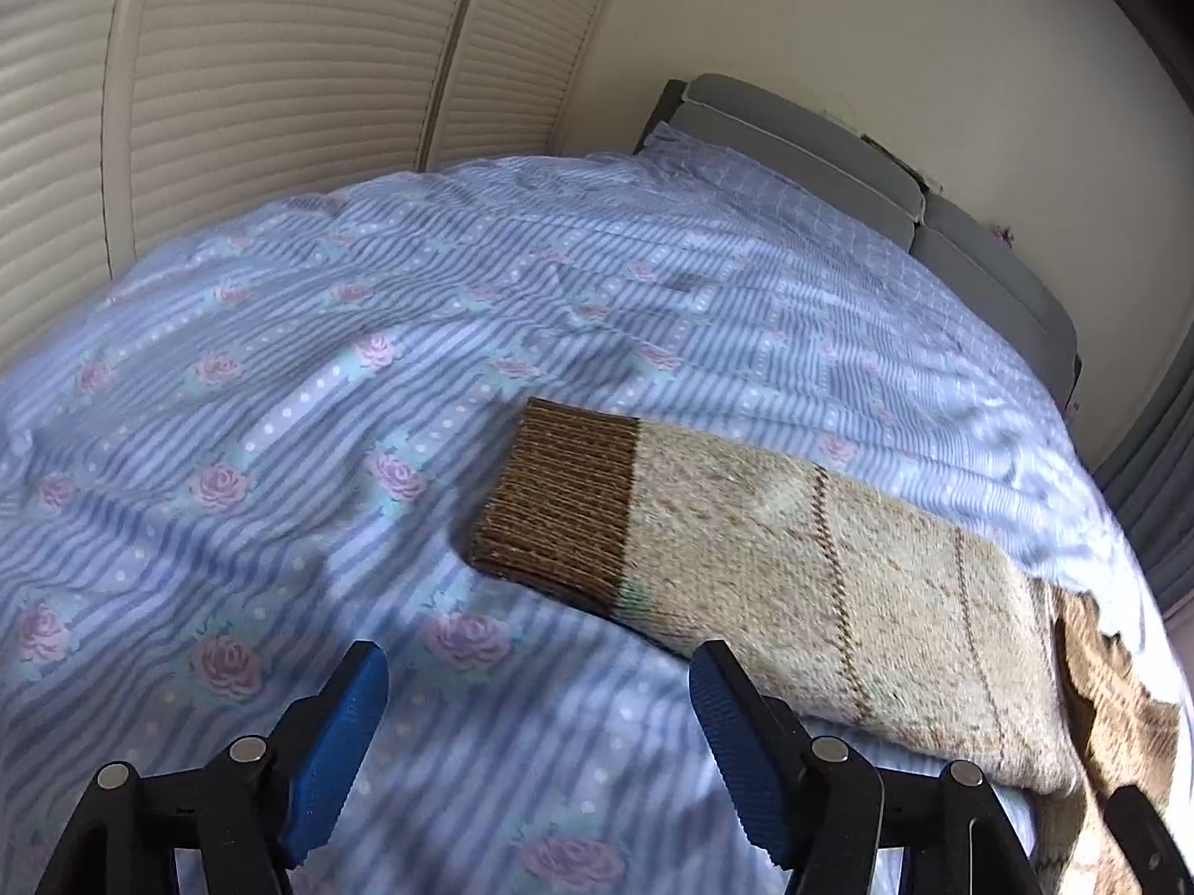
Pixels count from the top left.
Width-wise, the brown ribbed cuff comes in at 4.5 cm.
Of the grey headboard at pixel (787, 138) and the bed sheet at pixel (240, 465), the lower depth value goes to the bed sheet.
